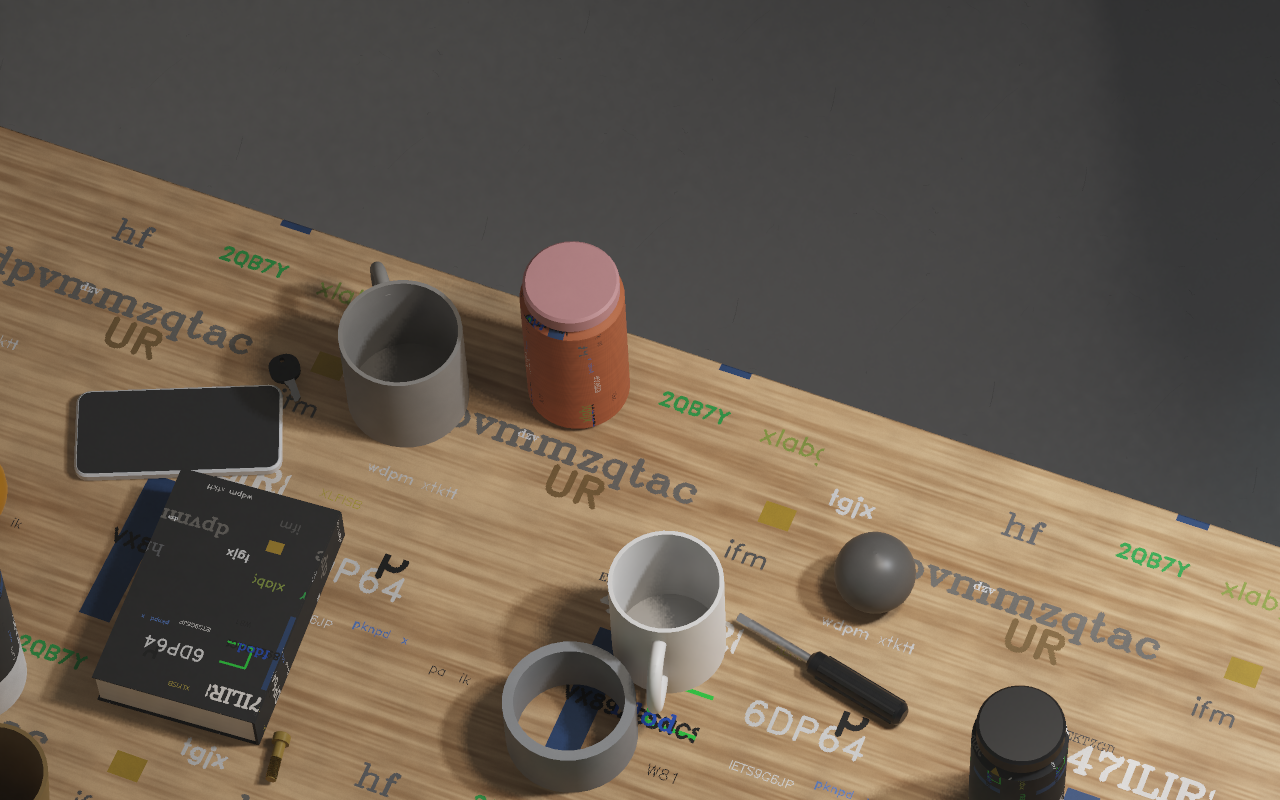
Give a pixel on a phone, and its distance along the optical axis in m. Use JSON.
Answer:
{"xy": [178, 432], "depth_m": 3.684}

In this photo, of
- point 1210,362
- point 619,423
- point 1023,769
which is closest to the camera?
point 1023,769

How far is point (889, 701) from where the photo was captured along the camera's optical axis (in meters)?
3.546

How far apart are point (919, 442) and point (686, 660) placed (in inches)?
10.20

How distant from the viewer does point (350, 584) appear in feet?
11.896

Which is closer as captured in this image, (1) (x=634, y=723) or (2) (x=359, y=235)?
(1) (x=634, y=723)

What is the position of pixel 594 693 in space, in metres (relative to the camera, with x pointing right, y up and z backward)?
(-0.031, -0.202, -3.576)

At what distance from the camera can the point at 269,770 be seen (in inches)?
139.45

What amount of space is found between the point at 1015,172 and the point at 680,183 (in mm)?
307

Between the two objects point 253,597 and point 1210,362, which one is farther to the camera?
point 1210,362

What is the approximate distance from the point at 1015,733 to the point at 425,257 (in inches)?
56.20

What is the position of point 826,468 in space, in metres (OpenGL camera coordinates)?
(0.132, -0.048, -3.663)

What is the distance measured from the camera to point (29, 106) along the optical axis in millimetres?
4821

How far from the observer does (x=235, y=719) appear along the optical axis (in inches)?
139.53

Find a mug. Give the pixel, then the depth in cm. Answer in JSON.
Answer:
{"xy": [403, 361], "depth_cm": 371.4}

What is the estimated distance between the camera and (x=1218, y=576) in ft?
11.839

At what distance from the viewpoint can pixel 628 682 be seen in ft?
11.566

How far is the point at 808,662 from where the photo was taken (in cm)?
356.7

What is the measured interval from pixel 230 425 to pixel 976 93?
1298mm
